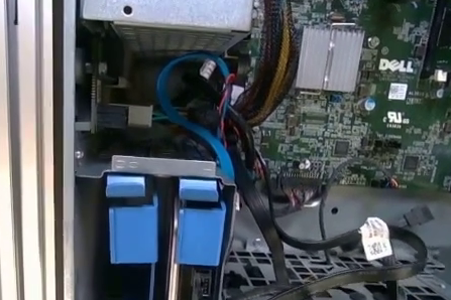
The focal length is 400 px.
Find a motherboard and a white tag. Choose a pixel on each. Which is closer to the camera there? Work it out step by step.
Motherboard: pixel (416, 110), depth ≈ 29.9 cm
White tag: pixel (375, 236), depth ≈ 20.1 cm
Depths: 20.1 < 29.9
Closer: white tag
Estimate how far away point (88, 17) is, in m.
0.143
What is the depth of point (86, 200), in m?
0.181
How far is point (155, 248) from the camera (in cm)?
17.8
